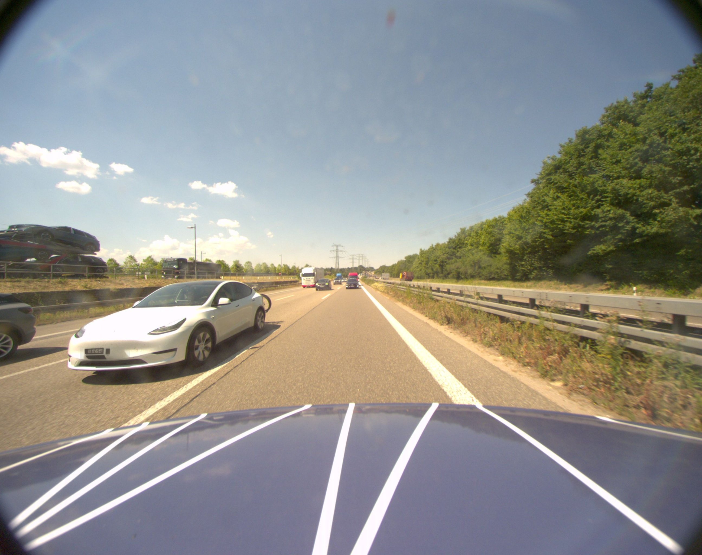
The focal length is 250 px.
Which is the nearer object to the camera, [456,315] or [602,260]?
[456,315]

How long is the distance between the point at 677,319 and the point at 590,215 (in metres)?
30.2

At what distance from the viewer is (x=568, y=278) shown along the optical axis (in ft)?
102

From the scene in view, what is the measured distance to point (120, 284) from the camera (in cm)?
1839

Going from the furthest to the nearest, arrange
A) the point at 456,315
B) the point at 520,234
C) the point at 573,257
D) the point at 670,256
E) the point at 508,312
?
the point at 520,234 → the point at 573,257 → the point at 670,256 → the point at 456,315 → the point at 508,312

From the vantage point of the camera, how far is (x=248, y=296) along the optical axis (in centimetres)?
724

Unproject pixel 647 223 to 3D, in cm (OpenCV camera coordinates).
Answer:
(2435, -464, 2034)

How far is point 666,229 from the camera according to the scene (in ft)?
60.2

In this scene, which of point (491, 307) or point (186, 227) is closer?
point (491, 307)

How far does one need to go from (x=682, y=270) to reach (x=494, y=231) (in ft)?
99.4

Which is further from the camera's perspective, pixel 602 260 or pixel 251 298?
pixel 602 260

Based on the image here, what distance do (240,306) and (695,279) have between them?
3228cm

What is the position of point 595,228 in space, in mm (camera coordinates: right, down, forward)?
(24641, -5244, 25011)

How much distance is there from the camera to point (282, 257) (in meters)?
63.5

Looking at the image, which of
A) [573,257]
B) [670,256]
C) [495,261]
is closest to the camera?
[670,256]

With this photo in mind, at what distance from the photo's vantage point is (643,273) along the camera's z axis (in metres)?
22.0

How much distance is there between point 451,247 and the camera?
71.3 meters

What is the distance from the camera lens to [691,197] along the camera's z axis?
19.4 metres

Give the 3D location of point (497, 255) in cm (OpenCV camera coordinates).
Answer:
(2809, -488, 4780)

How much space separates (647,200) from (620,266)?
7.25 meters

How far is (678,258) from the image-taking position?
20555 millimetres

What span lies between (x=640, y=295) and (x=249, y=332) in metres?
31.6

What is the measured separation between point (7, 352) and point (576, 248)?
4079 cm
